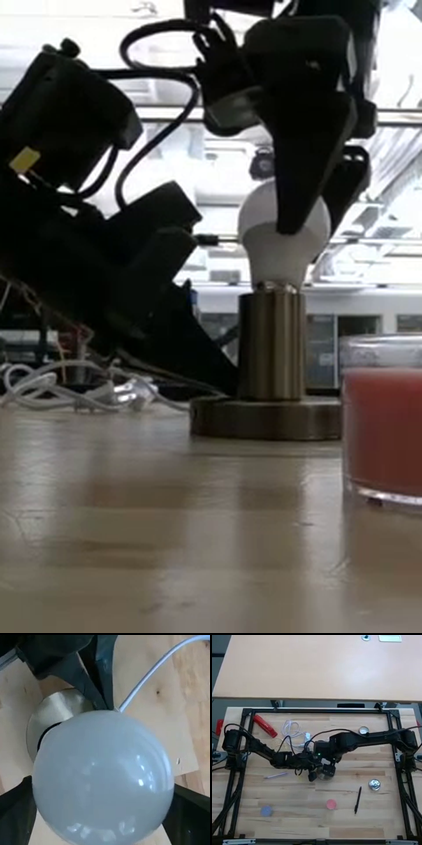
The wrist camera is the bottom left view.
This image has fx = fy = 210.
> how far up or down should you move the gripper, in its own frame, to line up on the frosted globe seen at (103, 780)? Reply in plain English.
That's 19 mm up, gripper frame.
